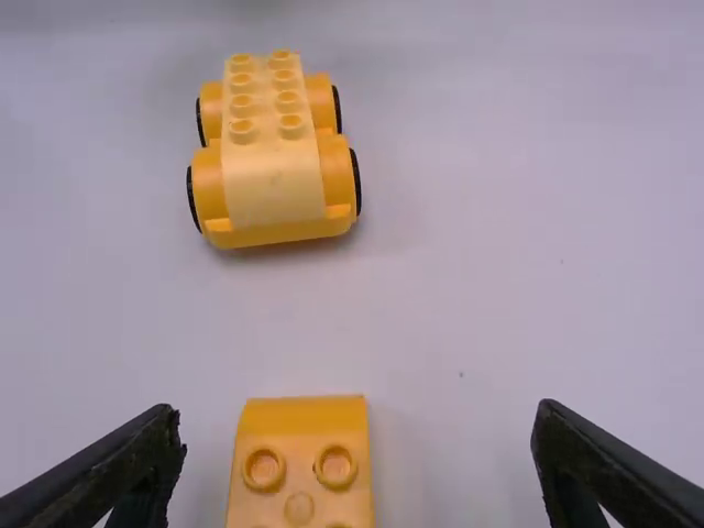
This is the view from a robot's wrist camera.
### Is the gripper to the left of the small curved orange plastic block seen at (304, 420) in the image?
No.

